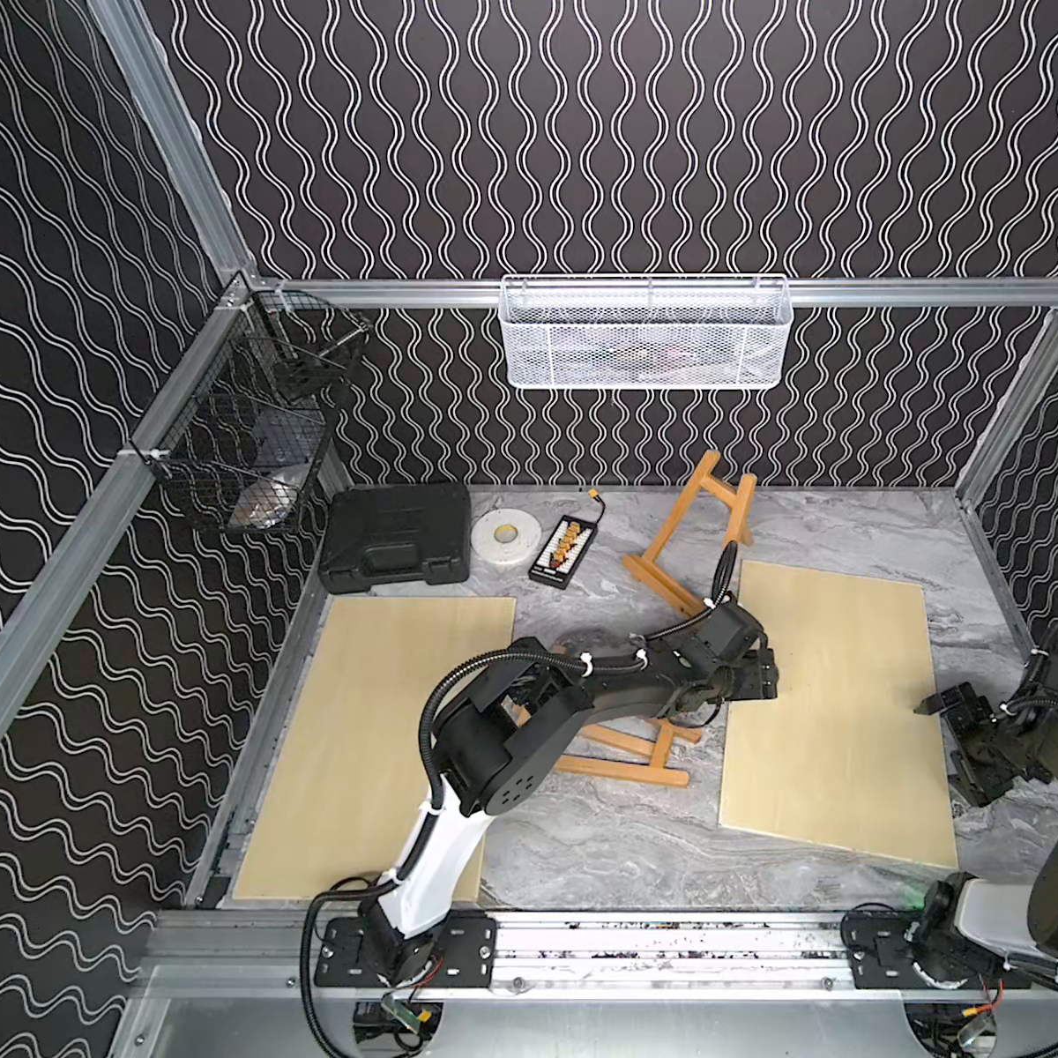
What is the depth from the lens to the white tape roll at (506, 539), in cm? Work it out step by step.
Edge pixels: (471, 539), (542, 539)
True span ≈ 12.5 cm
Span in the image = 542 - 471 = 71 px
Focal length ≈ 660 px
Depth = focal length × true span / span in the image = 660 × 12.5 / 71 = 116.2 cm
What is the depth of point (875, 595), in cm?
109.1
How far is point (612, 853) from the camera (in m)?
0.838
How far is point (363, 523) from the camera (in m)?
1.100
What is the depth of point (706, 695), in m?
0.756
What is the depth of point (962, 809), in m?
0.867
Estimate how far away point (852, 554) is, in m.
1.146
